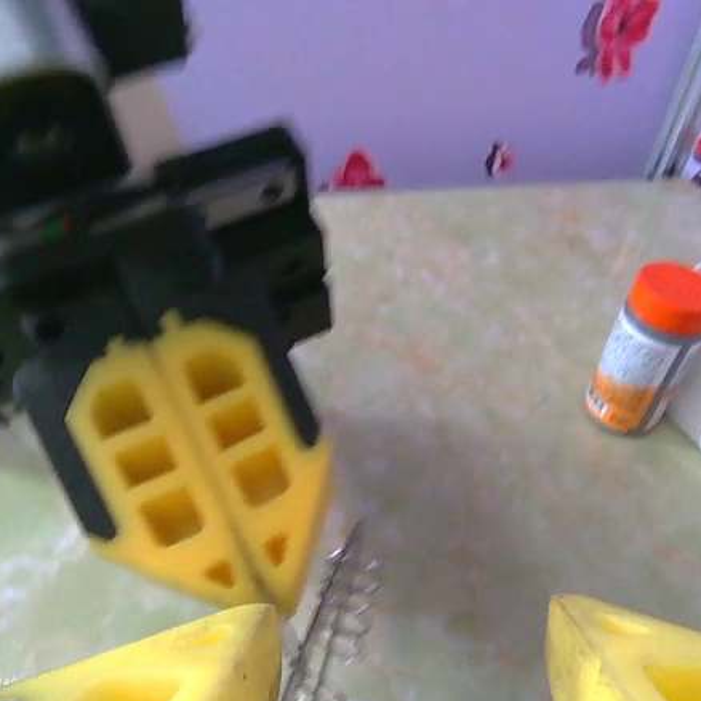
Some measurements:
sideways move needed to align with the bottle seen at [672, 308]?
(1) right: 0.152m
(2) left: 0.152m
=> 1
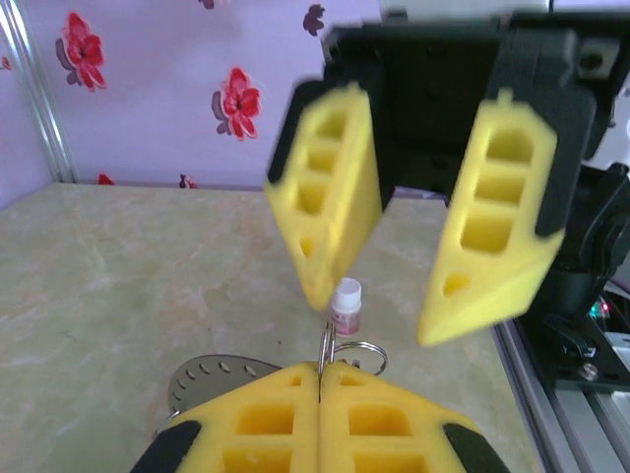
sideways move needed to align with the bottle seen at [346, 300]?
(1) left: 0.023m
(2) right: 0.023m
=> 2
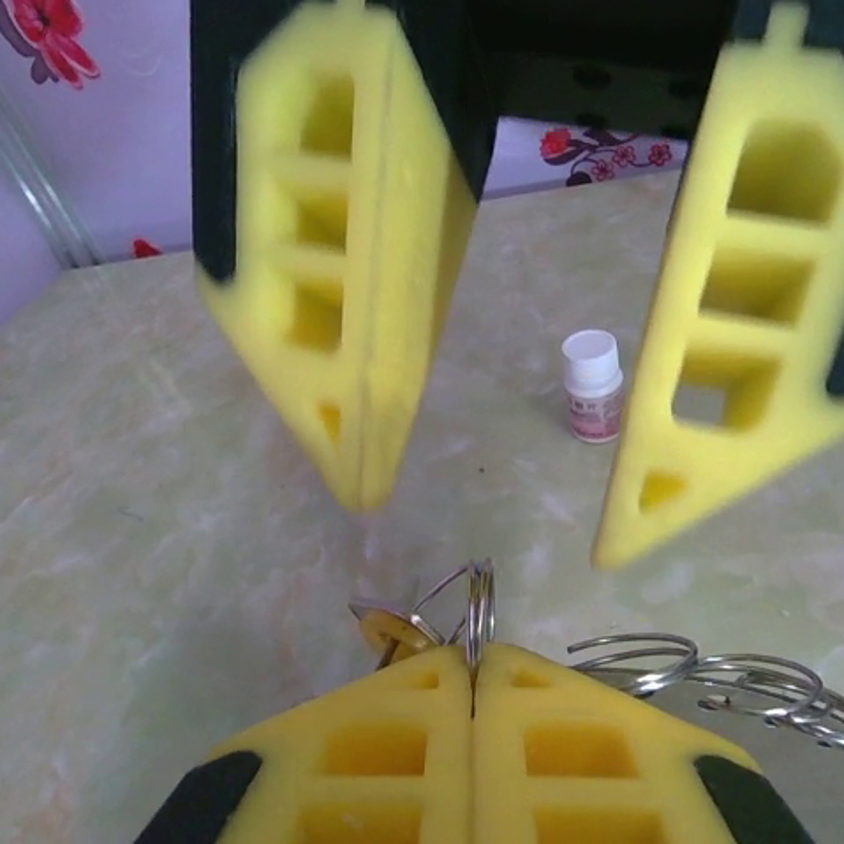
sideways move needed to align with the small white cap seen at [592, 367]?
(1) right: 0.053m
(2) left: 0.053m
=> 1
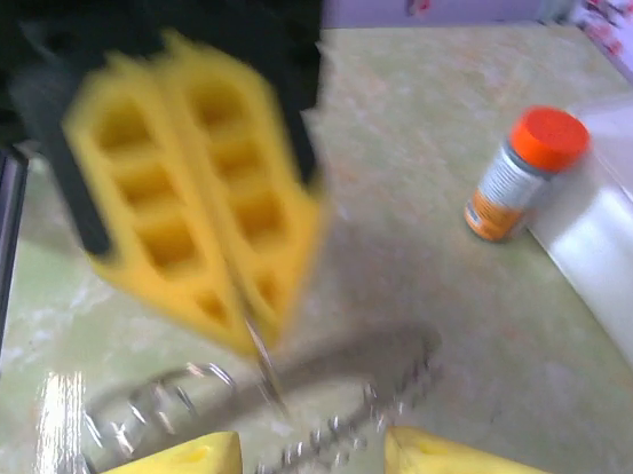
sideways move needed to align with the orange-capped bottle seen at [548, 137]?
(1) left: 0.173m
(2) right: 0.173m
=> 2
